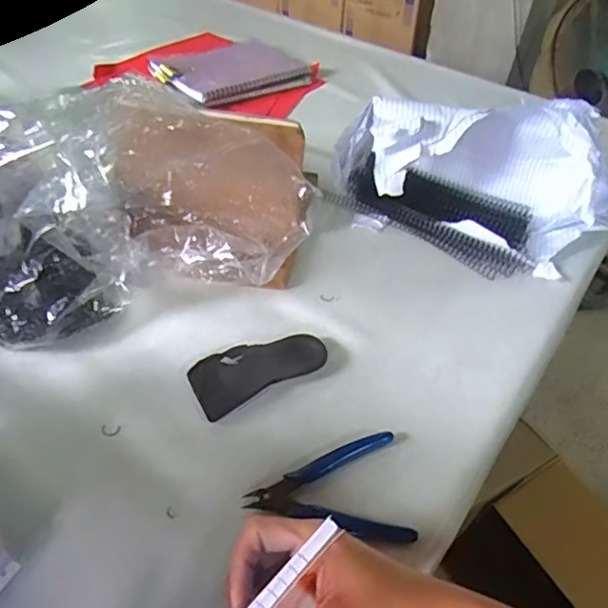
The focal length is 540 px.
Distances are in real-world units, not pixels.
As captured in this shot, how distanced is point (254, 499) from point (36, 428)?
0.623ft

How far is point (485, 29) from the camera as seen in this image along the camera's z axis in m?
1.335

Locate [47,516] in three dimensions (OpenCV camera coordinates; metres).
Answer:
(-0.181, 0.150, 0.379)

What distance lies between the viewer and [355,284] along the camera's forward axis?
56.7 centimetres

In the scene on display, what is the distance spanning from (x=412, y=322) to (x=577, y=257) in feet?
0.706

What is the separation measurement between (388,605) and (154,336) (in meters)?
0.314

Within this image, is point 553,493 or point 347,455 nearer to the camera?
point 347,455

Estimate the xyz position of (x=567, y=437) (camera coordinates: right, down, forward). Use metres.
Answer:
(0.657, 0.334, 1.344)

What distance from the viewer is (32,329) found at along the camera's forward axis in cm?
45.7

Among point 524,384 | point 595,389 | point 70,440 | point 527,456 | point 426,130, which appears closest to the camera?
point 70,440

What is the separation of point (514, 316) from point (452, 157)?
0.758ft

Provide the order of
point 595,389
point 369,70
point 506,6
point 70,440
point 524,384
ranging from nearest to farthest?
point 70,440, point 524,384, point 369,70, point 506,6, point 595,389

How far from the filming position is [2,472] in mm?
403

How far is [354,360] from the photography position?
0.495 m

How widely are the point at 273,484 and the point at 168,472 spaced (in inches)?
3.21

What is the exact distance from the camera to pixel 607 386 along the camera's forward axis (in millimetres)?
1452

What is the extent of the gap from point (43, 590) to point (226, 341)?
0.769ft

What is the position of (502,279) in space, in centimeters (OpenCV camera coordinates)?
(21.1, -2.6, 57.3)

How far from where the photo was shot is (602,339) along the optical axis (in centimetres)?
156.8

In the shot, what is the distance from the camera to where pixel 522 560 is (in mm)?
913

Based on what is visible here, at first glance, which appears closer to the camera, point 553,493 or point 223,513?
point 223,513

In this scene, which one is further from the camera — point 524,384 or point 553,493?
point 553,493

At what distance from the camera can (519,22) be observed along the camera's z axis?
1276mm
